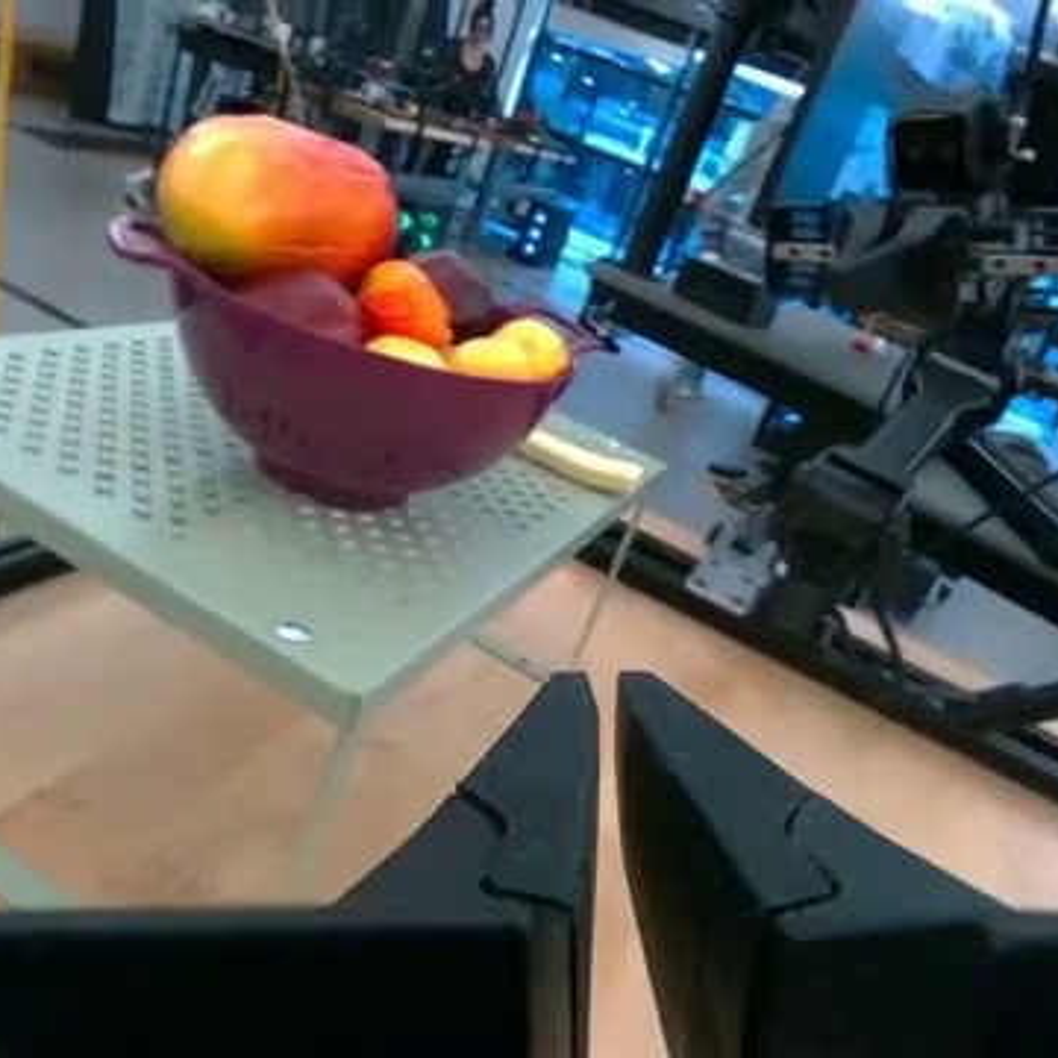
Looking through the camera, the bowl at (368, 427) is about 0.303 m away.
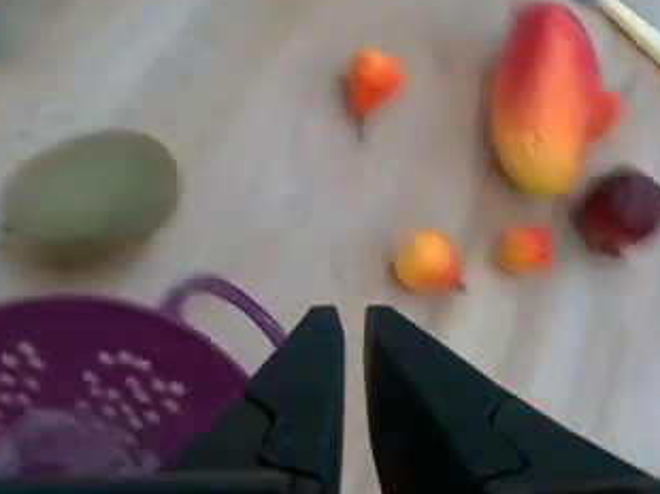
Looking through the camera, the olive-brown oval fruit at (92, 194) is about 0.259 m away.
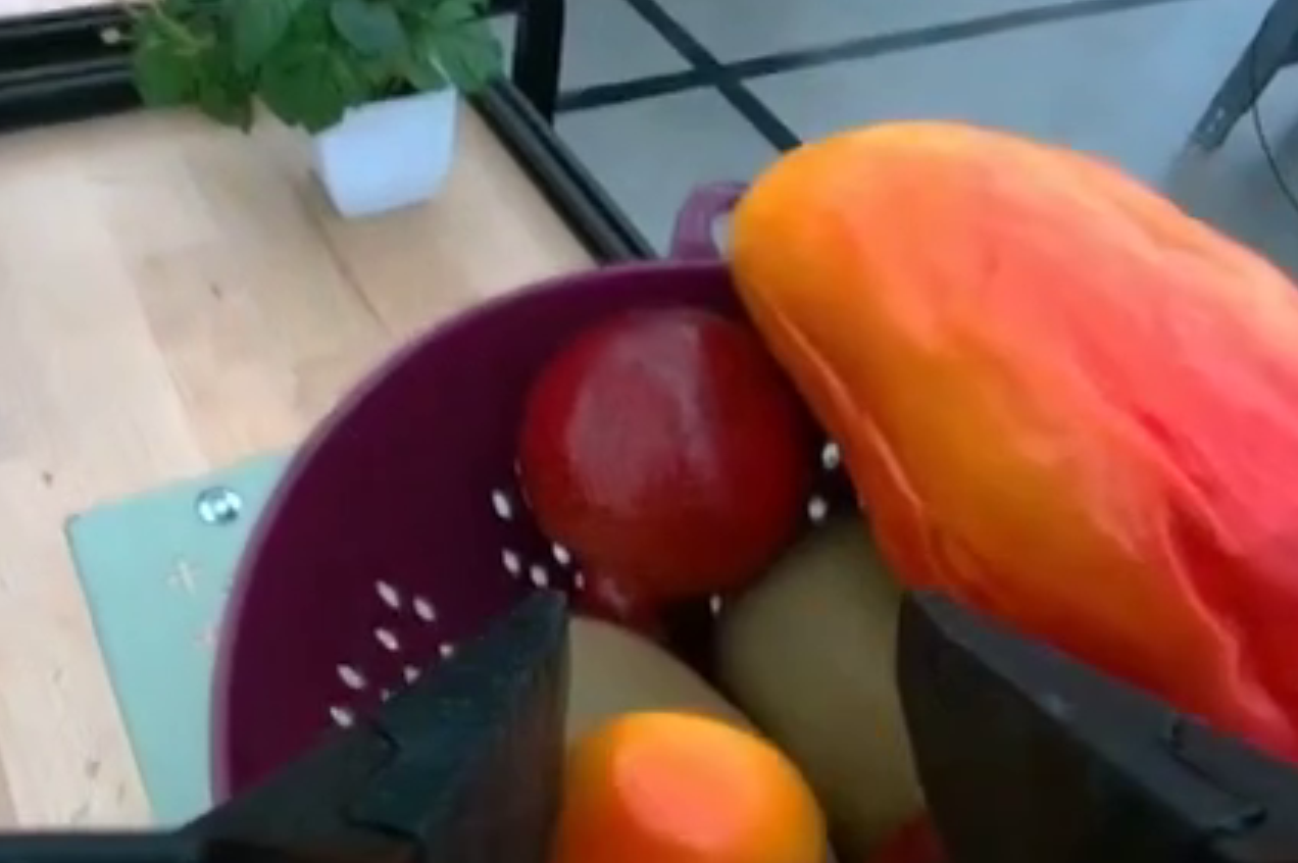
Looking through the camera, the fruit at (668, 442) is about 0.150 m away.
